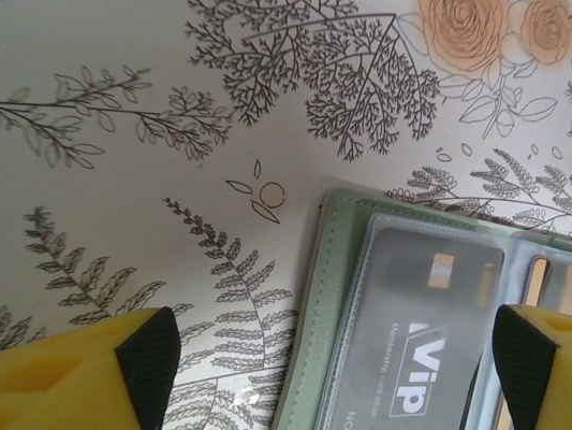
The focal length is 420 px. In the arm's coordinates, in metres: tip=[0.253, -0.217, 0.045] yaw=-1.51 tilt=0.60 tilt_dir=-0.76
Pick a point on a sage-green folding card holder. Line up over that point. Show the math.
Sage-green folding card holder: pixel (348, 210)
Where the gripper would land: (285, 286)
Offset right in the image ≈ 0.019 m
Offset up in the image ≈ 0.022 m
Image right, in the arm's axes = (cos(yaw), sin(yaw)) = (cos(-1.51), sin(-1.51)) = (0.061, -0.998)
Image up, in the arm's axes = (-sin(yaw), cos(yaw)) = (0.998, 0.061)
Move = offset right × image right + offset up × image up = 0.019 × (0.061, -0.998) + 0.022 × (0.998, 0.061) = (0.023, -0.018) m
Target = tip + move = (0.253, -0.217) + (0.023, -0.018) = (0.276, -0.235) m
Distance to move = √(0.023² + (-0.018)²) = 0.029 m
Lined up before the move (within 0.02 m)? 0.029 ≥ 0.02, so no
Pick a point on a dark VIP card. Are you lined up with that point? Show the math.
Dark VIP card: pixel (420, 330)
Where the gripper would land: (285, 286)
Offset right in the image ≈ 0.041 m
Offset up in the image ≈ -0.019 m
Image right, in the arm's axes = (cos(yaw), sin(yaw)) = (cos(-1.51), sin(-1.51)) = (0.061, -0.998)
Image up, in the arm's axes = (-sin(yaw), cos(yaw)) = (0.998, 0.061)
Move = offset right × image right + offset up × image up = 0.041 × (0.061, -0.998) + (-0.019) × (0.998, 0.061) = (-0.016, -0.042) m
Target = tip + move = (0.253, -0.217) + (-0.016, -0.042) = (0.237, -0.259) m
Distance to move = √((-0.016)² + (-0.042)²) = 0.045 m
Lined up (within 0.02 m)? 0.045 ≥ 0.02, so no
